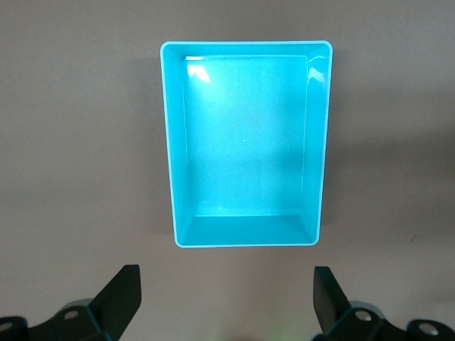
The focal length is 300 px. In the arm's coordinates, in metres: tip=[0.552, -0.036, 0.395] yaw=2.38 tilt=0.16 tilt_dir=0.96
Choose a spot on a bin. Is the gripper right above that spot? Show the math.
Bin: at (172, 137)
Going straight down, the gripper lands at: (234, 152)
Gap right in the picture ≈ -0.095 m
Gap up in the picture ≈ 0.041 m
Picture right, in the arm's axes = (cos(yaw), sin(yaw)) = (cos(2.38), sin(2.38)) = (-0.724, 0.690)
Picture up, in the arm's axes = (-sin(yaw), cos(yaw)) = (-0.690, -0.724)
Move = gap right · picture right + gap up · picture up = -0.095 · (-0.724, 0.690) + 0.041 · (-0.690, -0.724) = (0.040, -0.095) m
New position = tip + move = (0.552, -0.036) + (0.040, -0.095) = (0.592, -0.131) m
Distance to move = √(0.040² + (-0.095)²) = 0.103 m
Lined up (within 0.02 m)? 0.103 ≥ 0.02, so no
